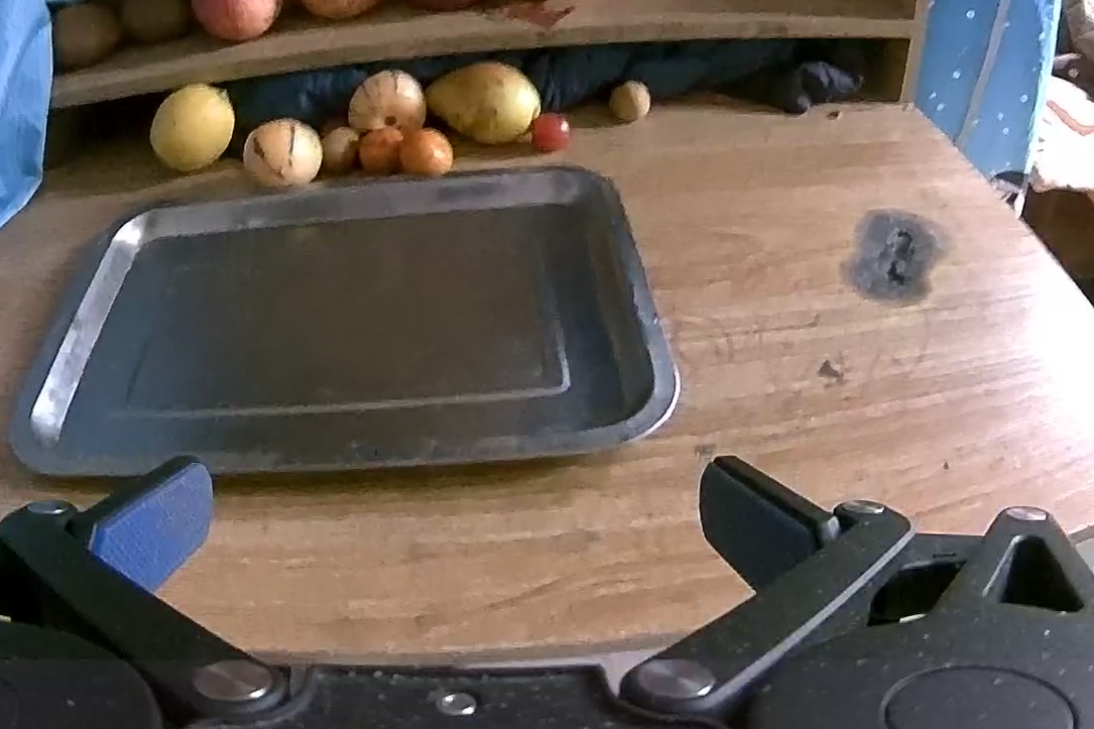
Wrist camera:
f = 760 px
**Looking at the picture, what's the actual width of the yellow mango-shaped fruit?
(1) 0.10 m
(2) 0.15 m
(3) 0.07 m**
3

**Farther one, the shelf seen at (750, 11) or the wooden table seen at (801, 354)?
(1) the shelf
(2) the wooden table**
1

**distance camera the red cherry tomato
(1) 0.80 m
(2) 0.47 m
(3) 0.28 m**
2

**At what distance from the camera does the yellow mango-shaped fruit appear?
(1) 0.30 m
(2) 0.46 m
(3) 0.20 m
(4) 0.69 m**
2

